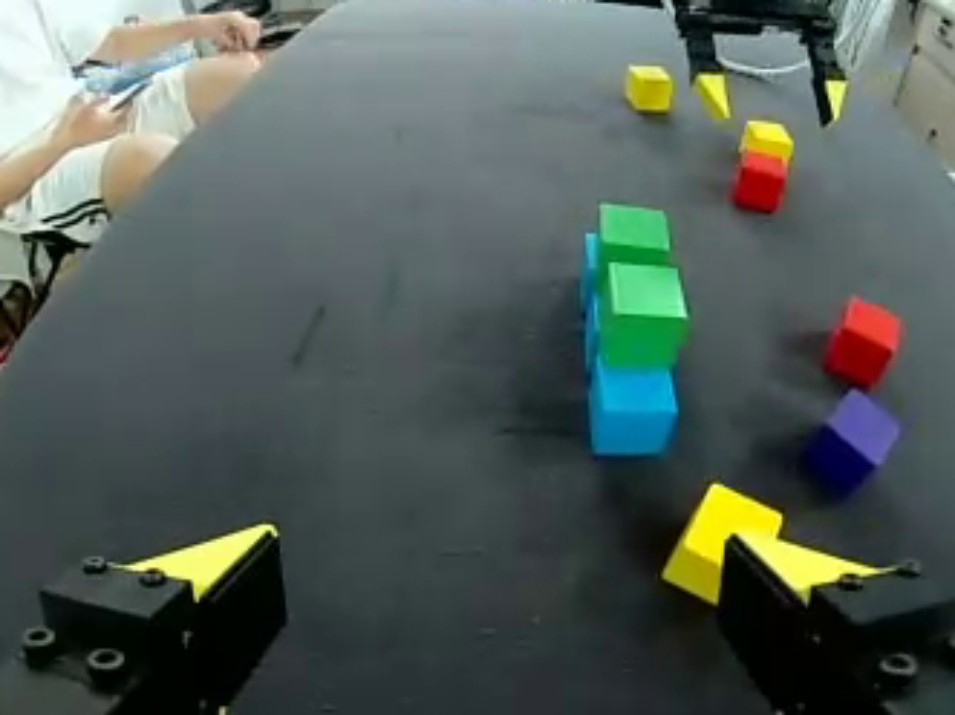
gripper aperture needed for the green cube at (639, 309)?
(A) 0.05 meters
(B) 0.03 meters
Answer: (B) 0.03 meters
